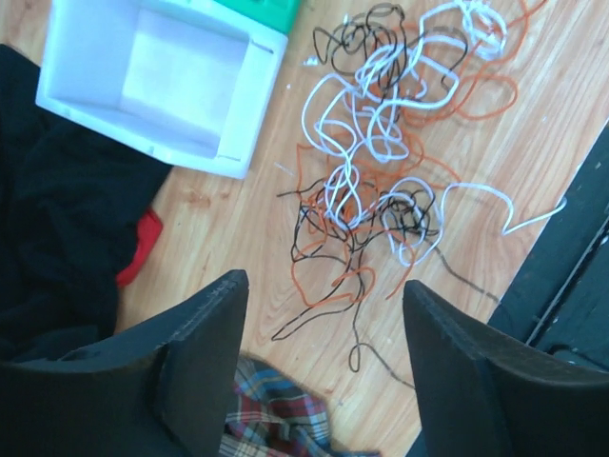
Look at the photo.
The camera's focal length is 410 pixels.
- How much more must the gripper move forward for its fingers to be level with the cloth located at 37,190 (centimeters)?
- 20.3 centimetres
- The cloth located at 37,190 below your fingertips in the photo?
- no
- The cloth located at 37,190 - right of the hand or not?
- no
